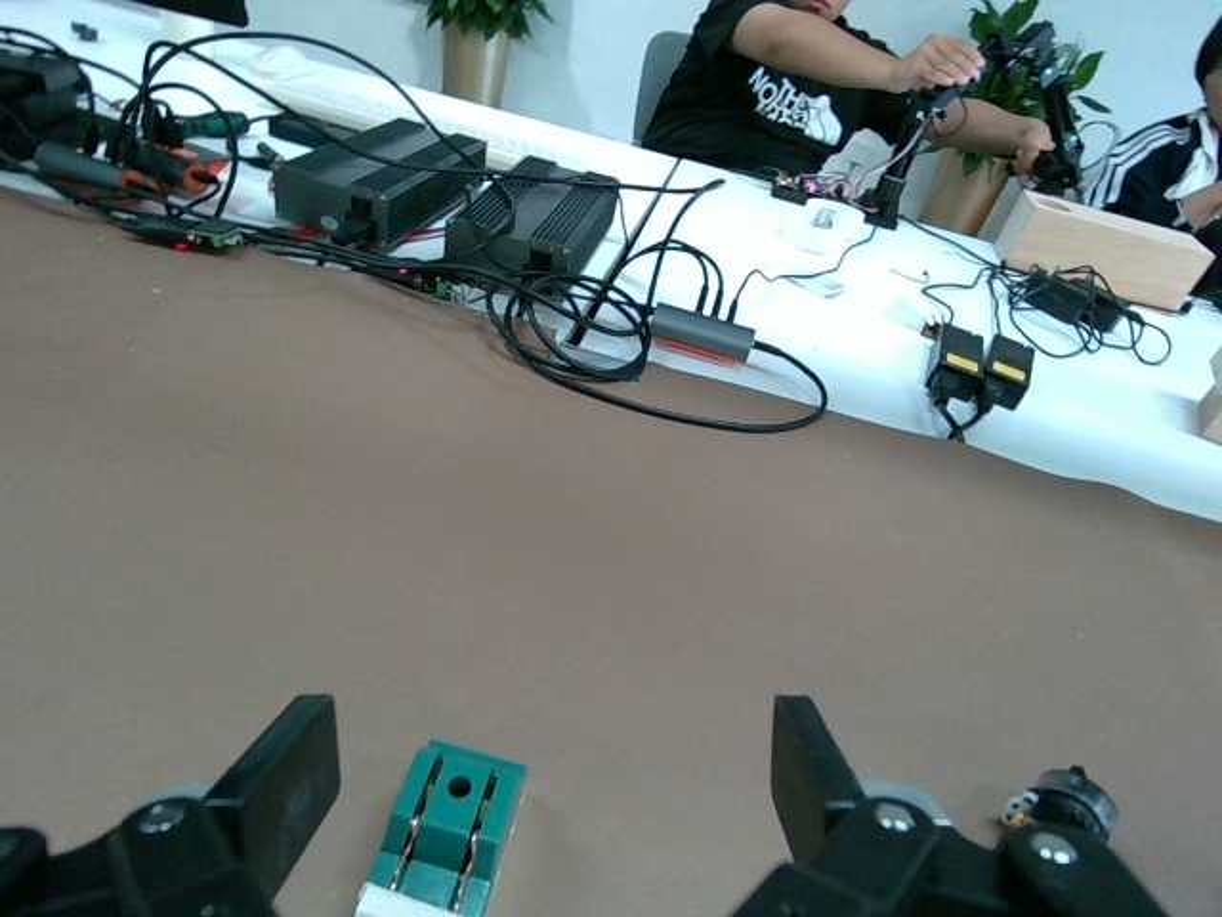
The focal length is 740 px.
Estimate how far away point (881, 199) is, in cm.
113.3
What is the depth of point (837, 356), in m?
0.749
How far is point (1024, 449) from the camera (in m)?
0.672
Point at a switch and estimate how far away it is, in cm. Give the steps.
Position in the image: (443, 826)
Opposite edges: (388, 824), (501, 858)
Size in the image = √((501 - 388)² + (858 - 824)²) = 118 px
True size ≈ 4.2 cm
Distance = focal length · true size / size in the image = 740 · 4.2 / 118 = 26.3 cm
